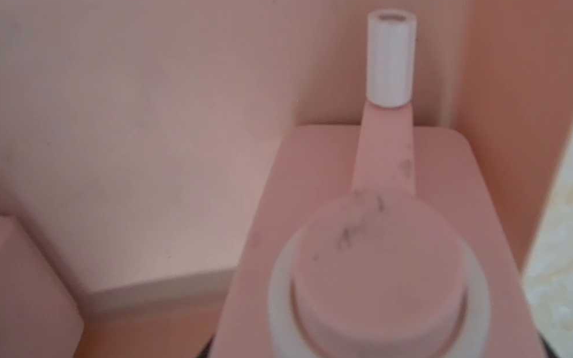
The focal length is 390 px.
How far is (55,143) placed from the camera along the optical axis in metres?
0.12

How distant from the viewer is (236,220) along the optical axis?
14.0 centimetres

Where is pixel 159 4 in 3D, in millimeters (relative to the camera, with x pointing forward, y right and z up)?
(92, -29, 38)

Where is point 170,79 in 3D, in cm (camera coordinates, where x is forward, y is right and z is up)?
(10.5, -2.9, 2.5)

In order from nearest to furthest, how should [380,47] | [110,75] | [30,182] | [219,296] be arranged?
1. [380,47]
2. [110,75]
3. [30,182]
4. [219,296]

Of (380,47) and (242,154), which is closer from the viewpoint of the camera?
(380,47)

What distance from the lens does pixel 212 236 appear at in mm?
145

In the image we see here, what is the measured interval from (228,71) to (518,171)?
0.08m

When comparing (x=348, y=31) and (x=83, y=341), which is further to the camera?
(x=83, y=341)

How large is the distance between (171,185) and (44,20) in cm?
5.2

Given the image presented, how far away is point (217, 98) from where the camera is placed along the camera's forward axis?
0.357 ft

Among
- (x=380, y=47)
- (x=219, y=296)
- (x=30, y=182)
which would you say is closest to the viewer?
(x=380, y=47)

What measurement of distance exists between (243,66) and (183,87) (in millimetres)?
16

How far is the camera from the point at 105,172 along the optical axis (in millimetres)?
124

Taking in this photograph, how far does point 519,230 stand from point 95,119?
0.376 ft

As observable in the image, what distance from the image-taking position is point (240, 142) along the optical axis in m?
0.12

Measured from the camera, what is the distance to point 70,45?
3.90 inches

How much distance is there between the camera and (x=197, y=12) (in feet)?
0.30

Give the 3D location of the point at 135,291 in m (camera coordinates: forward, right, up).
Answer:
(0.162, -0.051, -0.035)

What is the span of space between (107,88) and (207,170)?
34mm

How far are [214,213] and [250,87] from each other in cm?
4.7

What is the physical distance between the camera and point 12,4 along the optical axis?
3.66 inches

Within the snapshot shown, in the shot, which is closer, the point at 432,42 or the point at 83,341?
the point at 432,42
